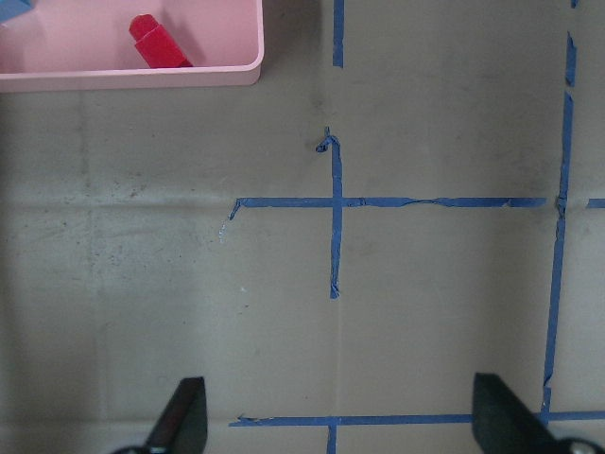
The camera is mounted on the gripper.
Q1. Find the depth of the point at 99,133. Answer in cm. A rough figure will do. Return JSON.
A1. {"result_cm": 44}

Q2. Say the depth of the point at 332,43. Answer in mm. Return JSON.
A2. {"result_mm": 434}

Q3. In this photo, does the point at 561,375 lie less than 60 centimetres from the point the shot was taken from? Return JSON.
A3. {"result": true}

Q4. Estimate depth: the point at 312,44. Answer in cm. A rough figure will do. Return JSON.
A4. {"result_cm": 43}

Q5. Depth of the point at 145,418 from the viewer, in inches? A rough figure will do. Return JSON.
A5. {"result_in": 19}

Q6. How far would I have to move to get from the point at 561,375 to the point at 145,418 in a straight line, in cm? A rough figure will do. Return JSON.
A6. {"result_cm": 46}

